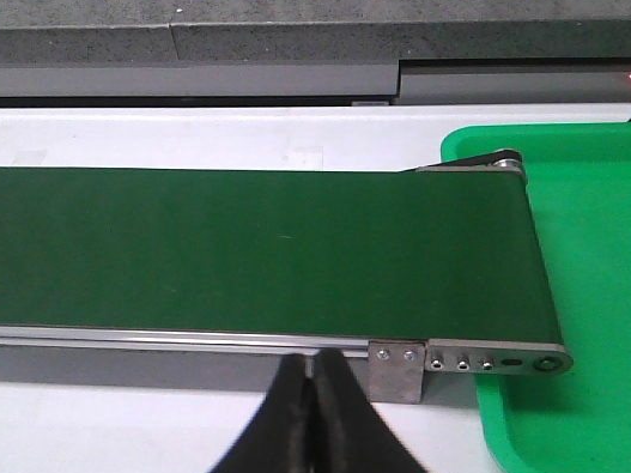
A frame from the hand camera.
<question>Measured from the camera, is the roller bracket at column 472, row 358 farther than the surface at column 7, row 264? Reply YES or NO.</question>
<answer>NO.</answer>
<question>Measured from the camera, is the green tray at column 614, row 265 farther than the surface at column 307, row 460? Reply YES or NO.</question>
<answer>YES.</answer>
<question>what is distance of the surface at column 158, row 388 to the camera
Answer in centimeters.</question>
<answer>It's 40.1cm away.</answer>
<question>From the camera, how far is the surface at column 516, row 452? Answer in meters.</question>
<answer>The camera is 0.331m from the surface at column 516, row 452.</answer>
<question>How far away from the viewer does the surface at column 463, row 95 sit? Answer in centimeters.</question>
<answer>About 60.3cm from the camera.</answer>
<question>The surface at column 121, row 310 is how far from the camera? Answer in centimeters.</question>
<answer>It's about 36.2cm away.</answer>
